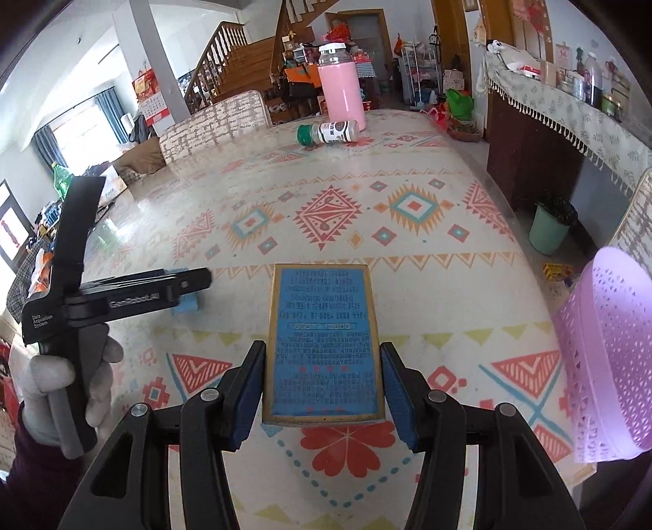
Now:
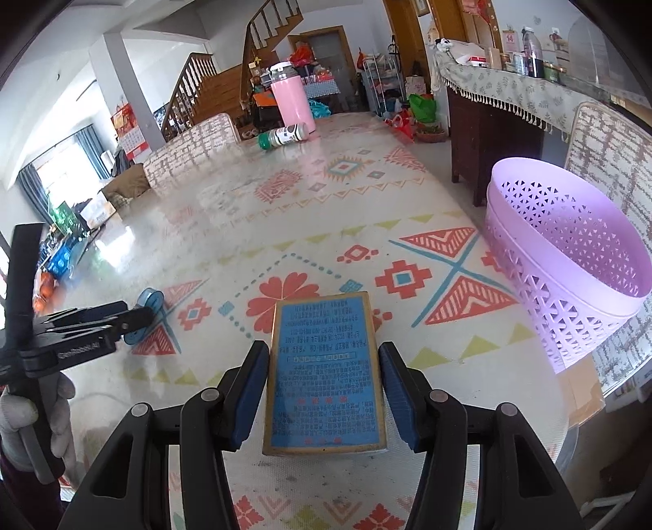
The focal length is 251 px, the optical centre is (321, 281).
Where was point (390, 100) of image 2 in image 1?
[425, 90]
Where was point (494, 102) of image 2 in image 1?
[545, 119]
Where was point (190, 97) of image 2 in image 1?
[218, 65]
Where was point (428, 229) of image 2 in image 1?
[519, 349]
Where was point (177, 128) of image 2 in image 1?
[202, 96]
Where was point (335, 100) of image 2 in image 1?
[370, 84]
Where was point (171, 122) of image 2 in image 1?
[196, 90]
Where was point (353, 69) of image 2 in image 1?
[389, 53]
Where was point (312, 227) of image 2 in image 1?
[384, 314]
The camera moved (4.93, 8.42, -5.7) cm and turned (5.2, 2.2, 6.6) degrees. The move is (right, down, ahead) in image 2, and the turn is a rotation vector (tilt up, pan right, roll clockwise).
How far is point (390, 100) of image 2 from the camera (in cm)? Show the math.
In image 1: (425, 90)
Lens distortion: too large to triangulate
Depth ≈ 293.1 cm
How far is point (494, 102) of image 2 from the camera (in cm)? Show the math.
In image 1: (545, 119)
Lens distortion: too large to triangulate
Depth ≈ 71.2 cm
